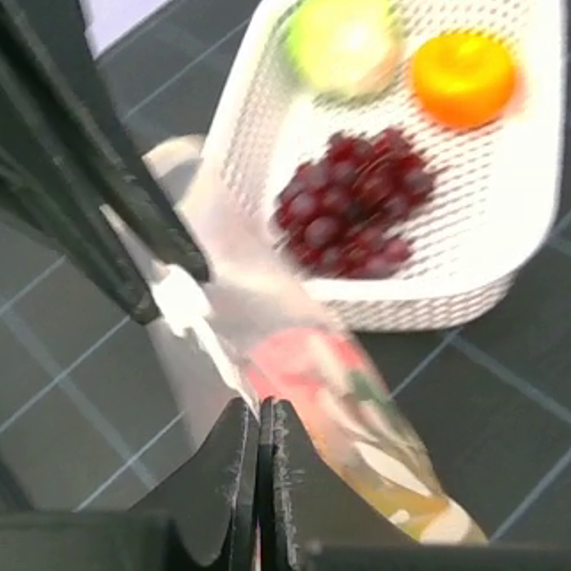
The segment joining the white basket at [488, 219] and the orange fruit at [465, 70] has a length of 119 millimetres.
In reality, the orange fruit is 79 millimetres wide.
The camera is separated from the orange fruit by 533 millimetres.
